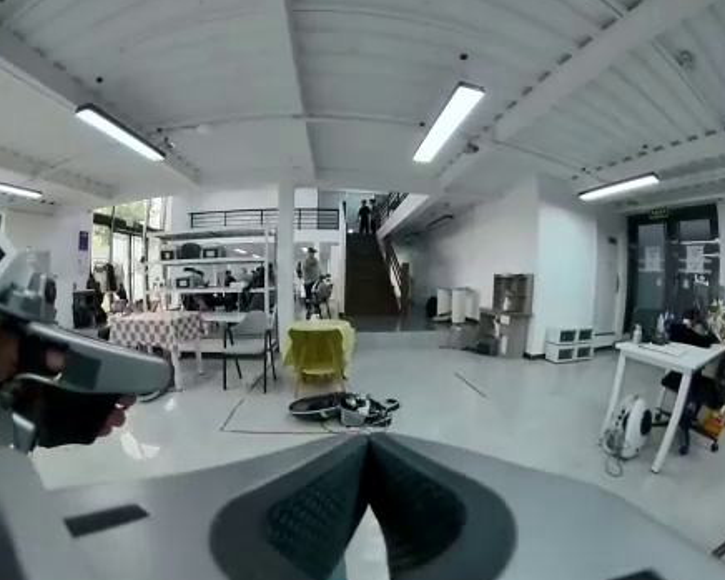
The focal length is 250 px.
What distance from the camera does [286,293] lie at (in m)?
3.815

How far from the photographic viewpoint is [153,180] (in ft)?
11.124

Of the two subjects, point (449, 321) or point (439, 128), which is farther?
point (449, 321)

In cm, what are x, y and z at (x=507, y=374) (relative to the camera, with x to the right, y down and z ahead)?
(184.1, 105.1, 278.9)

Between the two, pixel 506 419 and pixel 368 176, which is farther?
pixel 368 176

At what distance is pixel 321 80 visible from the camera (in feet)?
6.174

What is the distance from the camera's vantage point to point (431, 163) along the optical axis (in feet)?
11.313

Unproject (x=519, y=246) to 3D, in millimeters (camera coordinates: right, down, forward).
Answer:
(2524, -732, 3652)

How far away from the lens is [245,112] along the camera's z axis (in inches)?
87.42

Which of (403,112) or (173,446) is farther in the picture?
(403,112)

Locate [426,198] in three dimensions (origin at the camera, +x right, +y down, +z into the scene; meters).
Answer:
(1.201, -1.745, 4.578)

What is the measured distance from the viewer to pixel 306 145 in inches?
107.40

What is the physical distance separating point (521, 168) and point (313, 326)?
3615 millimetres

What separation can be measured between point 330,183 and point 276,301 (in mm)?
2047

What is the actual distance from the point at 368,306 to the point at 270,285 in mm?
2524

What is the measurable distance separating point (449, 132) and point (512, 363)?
3.081 m

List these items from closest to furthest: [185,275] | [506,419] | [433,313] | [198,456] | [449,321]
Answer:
[198,456] → [506,419] → [185,275] → [449,321] → [433,313]

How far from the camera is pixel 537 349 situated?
3.270 meters

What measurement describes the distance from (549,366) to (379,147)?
380.2cm

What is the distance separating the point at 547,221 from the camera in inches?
127.49

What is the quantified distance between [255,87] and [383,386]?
3.207 metres

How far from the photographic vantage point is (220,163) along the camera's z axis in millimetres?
3315

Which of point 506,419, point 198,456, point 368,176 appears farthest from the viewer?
point 368,176
